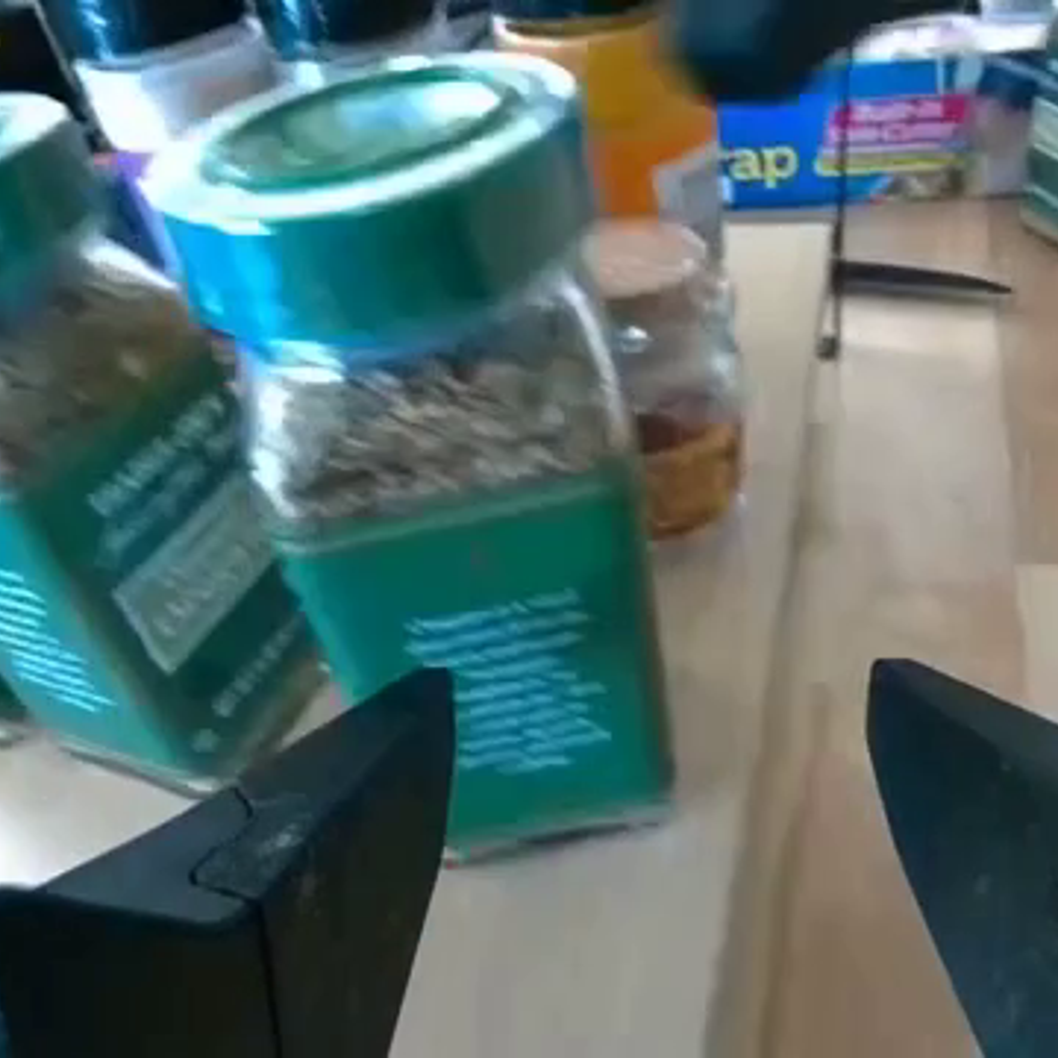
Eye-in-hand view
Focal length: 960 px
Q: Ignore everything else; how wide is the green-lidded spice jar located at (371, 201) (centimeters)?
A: Looks like 4.3 centimeters.
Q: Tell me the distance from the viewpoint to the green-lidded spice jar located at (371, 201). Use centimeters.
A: About 8.4 centimeters.
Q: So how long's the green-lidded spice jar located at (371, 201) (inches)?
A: Somewhere around 4.2 inches.
